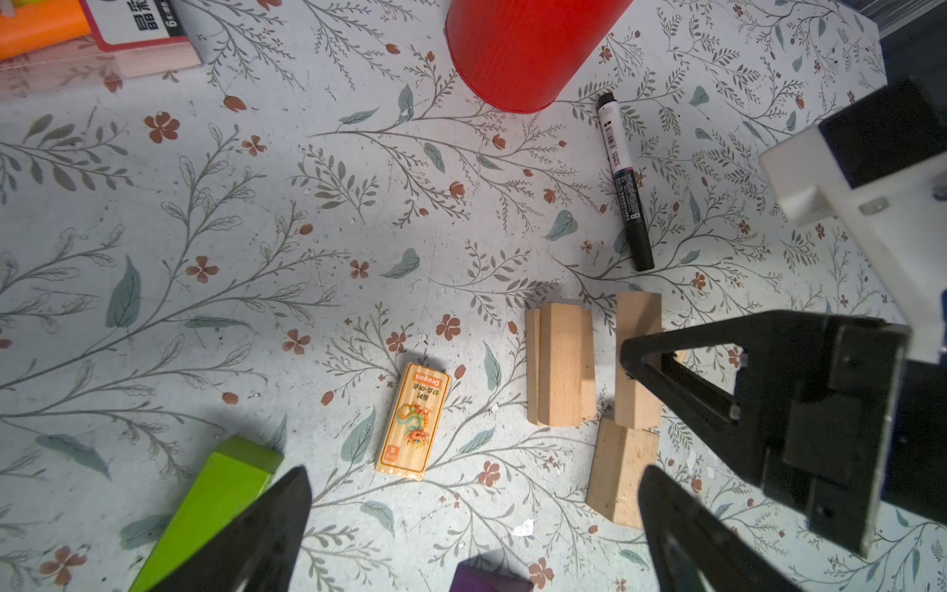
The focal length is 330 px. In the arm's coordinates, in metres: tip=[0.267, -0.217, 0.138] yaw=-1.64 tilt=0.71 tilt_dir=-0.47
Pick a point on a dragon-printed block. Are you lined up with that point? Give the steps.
Dragon-printed block: pixel (412, 423)
Where the gripper would land if lowered vertically: (410, 421)
Error right in the picture ≈ 0.002 m
Error up in the picture ≈ -0.001 m
Picture right, in the arm's axes = (cos(yaw), sin(yaw)) = (cos(-1.64), sin(-1.64)) = (-0.069, -0.998)
Picture up, in the arm's axes = (-sin(yaw), cos(yaw)) = (0.998, -0.069)
Move = error right × picture right + error up × picture up = 0.002 × (-0.069, -0.998) + (-0.001) × (0.998, -0.069) = (-0.001, -0.002) m
New position = tip + move = (0.267, -0.217) + (-0.001, -0.002) = (0.266, -0.219) m
Distance to move = √((-0.001)² + (-0.002)²) = 0.002 m
Lined up (within 0.02 m)? 0.002 < 0.02, so yes
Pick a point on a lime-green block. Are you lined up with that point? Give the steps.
Lime-green block: pixel (215, 492)
Where the gripper would land if lowered vertically: (410, 421)
Error right in the picture ≈ -0.091 m
Error up in the picture ≈ -0.022 m
Picture right, in the arm's axes = (cos(yaw), sin(yaw)) = (cos(-1.64), sin(-1.64)) = (-0.069, -0.998)
Picture up, in the arm's axes = (-sin(yaw), cos(yaw)) = (0.998, -0.069)
Move = error right × picture right + error up × picture up = -0.091 × (-0.069, -0.998) + (-0.022) × (0.998, -0.069) = (-0.016, 0.092) m
New position = tip + move = (0.267, -0.217) + (-0.016, 0.092) = (0.251, -0.125) m
Distance to move = √((-0.016)² + 0.092²) = 0.093 m
Lined up (within 0.02 m)? 0.093 ≥ 0.02, so no
